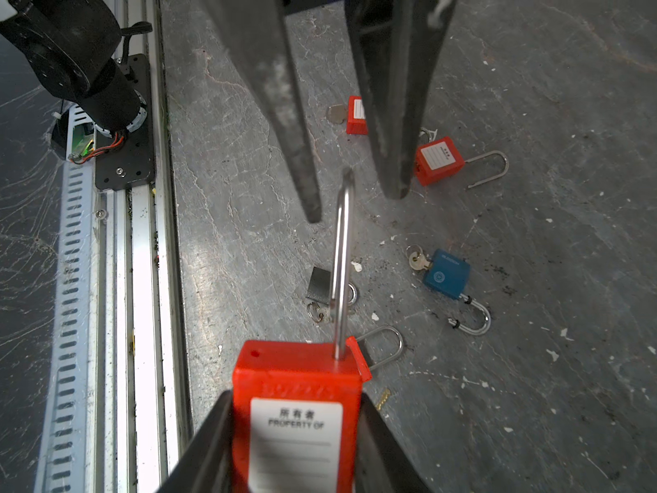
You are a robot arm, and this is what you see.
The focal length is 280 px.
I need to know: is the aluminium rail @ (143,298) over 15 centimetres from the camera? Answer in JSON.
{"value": true}
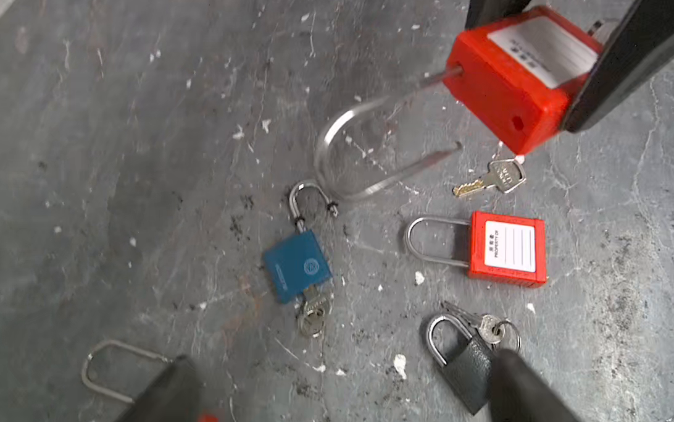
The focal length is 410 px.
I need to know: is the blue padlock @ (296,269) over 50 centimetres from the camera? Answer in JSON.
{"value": false}
